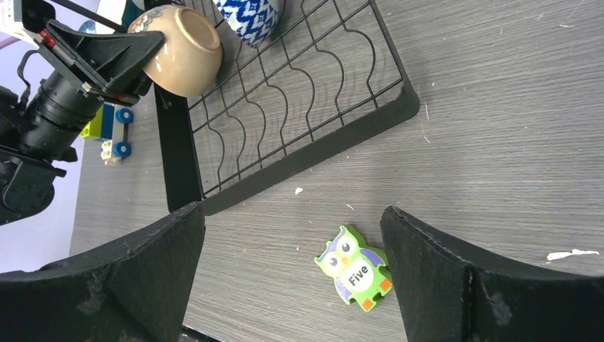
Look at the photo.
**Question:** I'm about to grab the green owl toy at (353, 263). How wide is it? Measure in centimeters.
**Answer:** roughly 6.8cm

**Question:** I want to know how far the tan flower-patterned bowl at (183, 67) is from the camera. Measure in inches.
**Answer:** roughly 14.0in

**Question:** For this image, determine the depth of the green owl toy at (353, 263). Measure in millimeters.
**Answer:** roughly 278mm

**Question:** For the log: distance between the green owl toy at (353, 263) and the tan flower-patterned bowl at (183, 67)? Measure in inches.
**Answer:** roughly 11.2in

